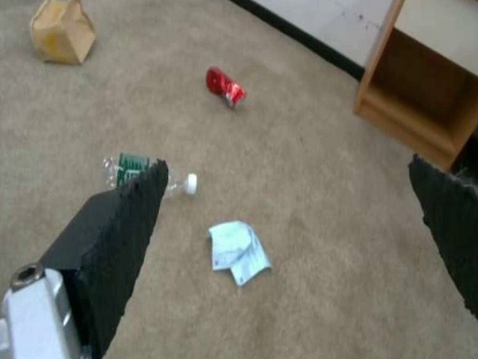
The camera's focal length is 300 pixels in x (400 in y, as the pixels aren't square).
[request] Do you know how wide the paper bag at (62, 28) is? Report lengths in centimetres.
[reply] About 15.9 cm across.
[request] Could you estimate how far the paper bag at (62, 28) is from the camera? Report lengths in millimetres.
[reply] Somewhere near 714 mm.
